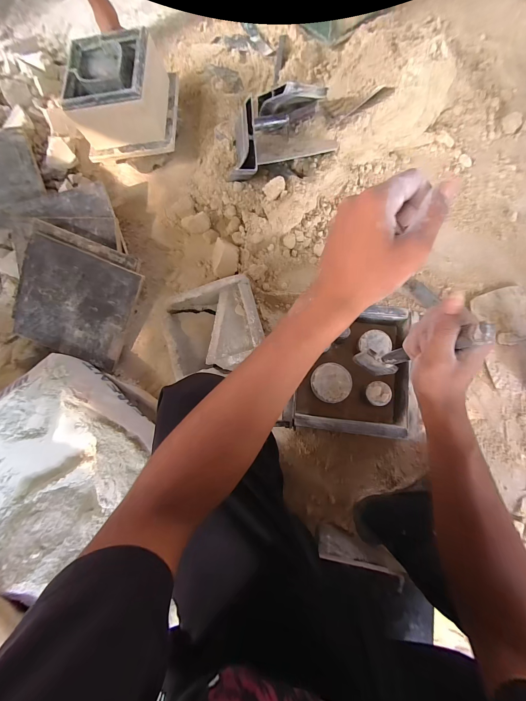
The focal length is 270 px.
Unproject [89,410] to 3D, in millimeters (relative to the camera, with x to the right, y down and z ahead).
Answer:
(-361, 124, 567)

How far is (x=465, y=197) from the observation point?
0.66 m

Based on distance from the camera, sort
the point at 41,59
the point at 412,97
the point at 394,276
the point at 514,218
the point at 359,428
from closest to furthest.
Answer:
the point at 394,276 → the point at 359,428 → the point at 412,97 → the point at 514,218 → the point at 41,59

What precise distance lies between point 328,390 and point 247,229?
0.45m

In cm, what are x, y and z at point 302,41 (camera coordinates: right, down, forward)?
(11.0, -86.3, 73.6)

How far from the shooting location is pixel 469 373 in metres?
0.26

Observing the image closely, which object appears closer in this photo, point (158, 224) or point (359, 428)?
point (359, 428)

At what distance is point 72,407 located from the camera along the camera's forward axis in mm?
583

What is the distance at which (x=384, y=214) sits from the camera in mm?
192

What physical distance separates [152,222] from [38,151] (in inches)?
15.27

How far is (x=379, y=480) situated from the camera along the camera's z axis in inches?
23.19

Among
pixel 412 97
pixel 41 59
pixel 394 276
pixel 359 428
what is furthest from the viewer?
pixel 41 59

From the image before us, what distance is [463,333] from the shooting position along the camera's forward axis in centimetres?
23.9

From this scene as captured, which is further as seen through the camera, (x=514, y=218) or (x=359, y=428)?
(x=514, y=218)

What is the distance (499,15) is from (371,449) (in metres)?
1.19

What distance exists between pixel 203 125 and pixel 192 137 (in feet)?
0.14

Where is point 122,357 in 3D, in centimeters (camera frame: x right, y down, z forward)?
(-35.6, 1.8, 69.1)

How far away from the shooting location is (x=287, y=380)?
0.23m

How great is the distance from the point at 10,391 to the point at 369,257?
731mm

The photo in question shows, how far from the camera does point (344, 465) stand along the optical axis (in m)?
0.60

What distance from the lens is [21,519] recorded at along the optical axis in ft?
1.97

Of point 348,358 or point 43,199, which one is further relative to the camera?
point 43,199

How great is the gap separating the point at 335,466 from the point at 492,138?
90.4cm
